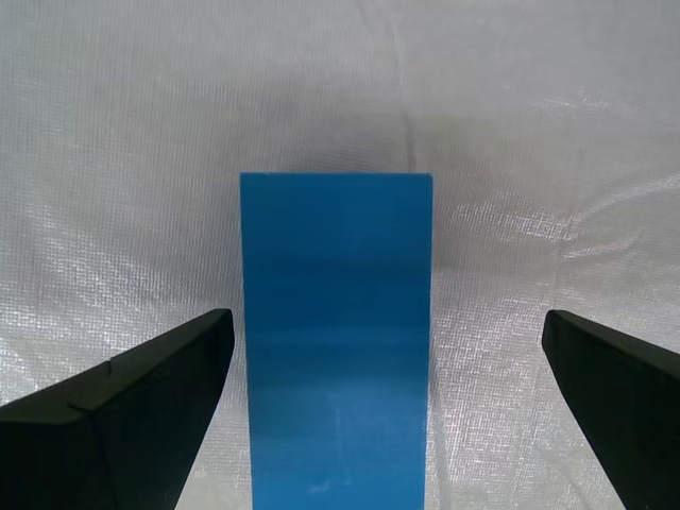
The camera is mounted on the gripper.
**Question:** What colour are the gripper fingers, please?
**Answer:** The gripper fingers are black.

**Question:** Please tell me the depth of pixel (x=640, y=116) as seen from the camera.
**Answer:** I'd say 13.3 centimetres.

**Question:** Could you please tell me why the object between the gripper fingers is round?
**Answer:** It's actually rectangular, not round.

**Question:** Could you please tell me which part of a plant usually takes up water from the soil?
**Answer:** The roots

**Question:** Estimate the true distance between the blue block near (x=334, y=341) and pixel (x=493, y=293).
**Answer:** Somewhere around 6.5 centimetres.

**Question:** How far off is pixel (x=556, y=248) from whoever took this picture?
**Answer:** Close to 13.3 centimetres.

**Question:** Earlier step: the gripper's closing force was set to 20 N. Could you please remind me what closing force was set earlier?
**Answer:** 20 N

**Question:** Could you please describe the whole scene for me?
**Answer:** A smooth, rectangular object stands out against a silvery, finely textured sheet with some creases and shiny patches. Two dark gripper fingers reach in from the lower left and lower right, one on each side of the object.

